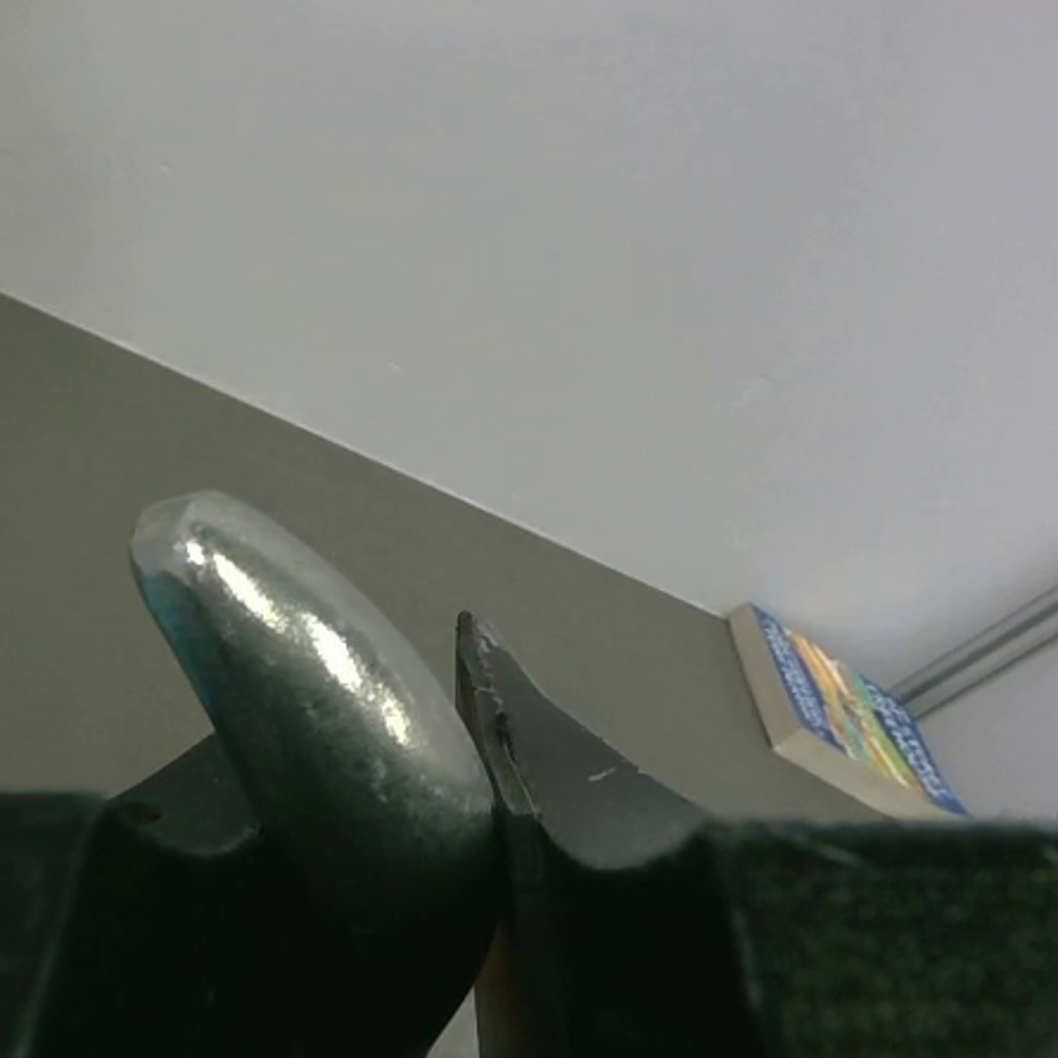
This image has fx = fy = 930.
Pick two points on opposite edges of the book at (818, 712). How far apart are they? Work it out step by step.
Real span ~ 21.4 cm
Edge pixels: (740, 661), (962, 807)
Apparent span = sqrt((962 - 740)**2 + (807 - 661)**2) = 266 px
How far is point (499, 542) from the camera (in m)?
0.606
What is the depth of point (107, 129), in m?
0.418
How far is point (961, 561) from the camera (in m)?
0.739
